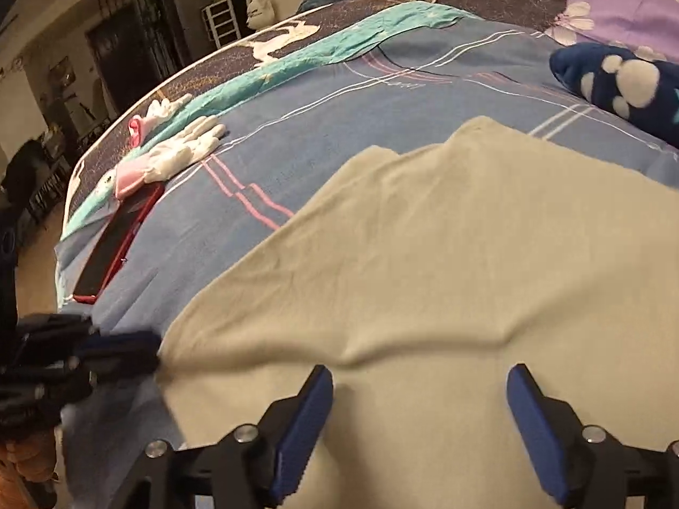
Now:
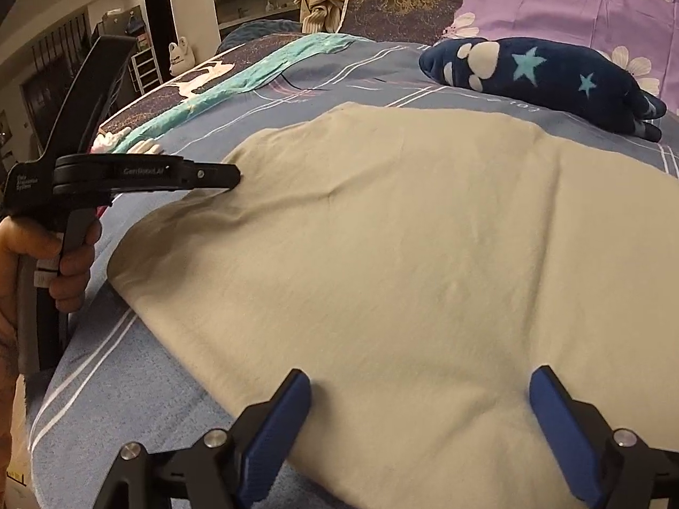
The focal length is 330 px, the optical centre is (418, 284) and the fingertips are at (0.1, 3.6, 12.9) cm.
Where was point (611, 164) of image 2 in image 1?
out of view
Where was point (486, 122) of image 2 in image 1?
[672, 207]
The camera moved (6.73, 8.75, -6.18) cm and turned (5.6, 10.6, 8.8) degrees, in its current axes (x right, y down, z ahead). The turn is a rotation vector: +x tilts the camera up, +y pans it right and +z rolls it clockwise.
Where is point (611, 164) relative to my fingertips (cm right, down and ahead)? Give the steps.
Same point in image 1: out of view, so can't triangulate
Depth ~ 23.0 cm
Right of the camera ~ 16.3 cm
Down from the camera ~ -10.1 cm
Offset = (right, down, depth) - fingertips = (16.3, -10.1, 23.0) - (0.1, 3.6, 12.9) = (16.2, -13.7, 10.1) cm
Between the fingers? no
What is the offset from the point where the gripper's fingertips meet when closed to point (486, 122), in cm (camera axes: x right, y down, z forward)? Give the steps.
Same point in image 1: (672, 207)
Lens distortion: noticeable, but triangulation still works here
Without the rotation = (672, 207) rotated by (-5.6, -10.6, -8.8) degrees = (572, 218)
Shift in y = 218 - 122 = 96 px
Pixels from centre = 218 - 284 = -66 px
Depth = (focal length * move down - pixels from centre * move ahead) / shift = (330 * 8.75 - (-66) * (-6.18)) / 96 = (2887.5 - 407.88) / 96 = 2479.62 / 96 = 25.8 cm
Right of the camera ~ 5.9 cm
Down from the camera ~ -14.1 cm
Offset = (right, down, depth) - fingertips = (5.9, -14.1, 25.8) - (0.1, 3.6, 12.9) = (5.8, -17.7, 12.9) cm
Between the fingers? no
